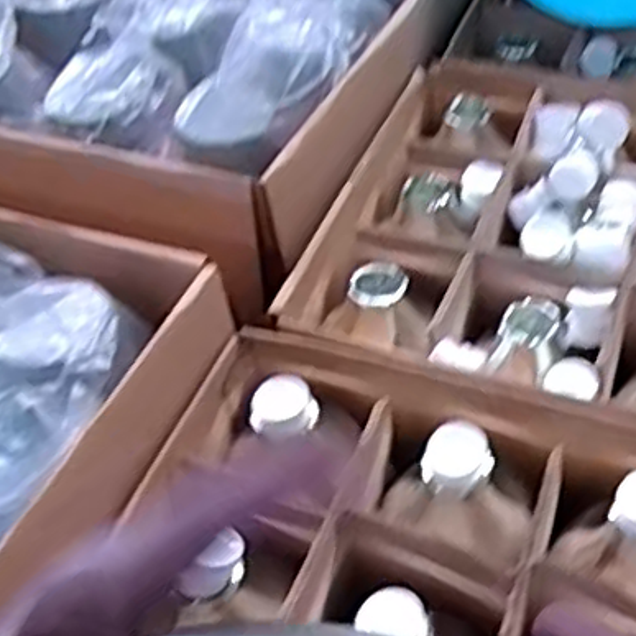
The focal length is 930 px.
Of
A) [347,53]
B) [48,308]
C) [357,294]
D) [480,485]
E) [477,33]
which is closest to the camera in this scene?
[480,485]

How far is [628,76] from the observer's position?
107.2cm

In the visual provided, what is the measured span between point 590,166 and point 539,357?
227 millimetres

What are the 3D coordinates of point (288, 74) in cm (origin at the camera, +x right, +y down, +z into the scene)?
(-2.6, -22.8, 90.0)

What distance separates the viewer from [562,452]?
0.695 meters

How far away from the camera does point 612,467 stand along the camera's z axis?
68.7 cm

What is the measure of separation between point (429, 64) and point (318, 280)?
33.3cm

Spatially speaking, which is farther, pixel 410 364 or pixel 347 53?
pixel 347 53

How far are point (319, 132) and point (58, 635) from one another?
757 mm

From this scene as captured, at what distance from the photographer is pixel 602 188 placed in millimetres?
887

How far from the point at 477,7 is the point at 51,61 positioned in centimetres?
50.9

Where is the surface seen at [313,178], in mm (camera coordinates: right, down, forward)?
(-3, -137, 932)

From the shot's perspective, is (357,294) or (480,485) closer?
(480,485)

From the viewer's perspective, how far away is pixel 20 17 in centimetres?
112.9

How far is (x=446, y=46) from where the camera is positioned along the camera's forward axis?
3.676 ft

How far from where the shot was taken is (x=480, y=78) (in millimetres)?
1096

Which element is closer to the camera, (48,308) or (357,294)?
(48,308)

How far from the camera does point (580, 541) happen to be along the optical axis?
27.40 inches

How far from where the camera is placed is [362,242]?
94.2 cm

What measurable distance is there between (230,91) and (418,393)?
1.151 feet

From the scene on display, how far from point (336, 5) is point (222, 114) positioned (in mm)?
205

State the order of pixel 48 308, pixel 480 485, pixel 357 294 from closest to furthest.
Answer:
pixel 480 485
pixel 48 308
pixel 357 294

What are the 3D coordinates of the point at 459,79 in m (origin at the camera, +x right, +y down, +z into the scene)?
(0.166, -0.277, 1.089)
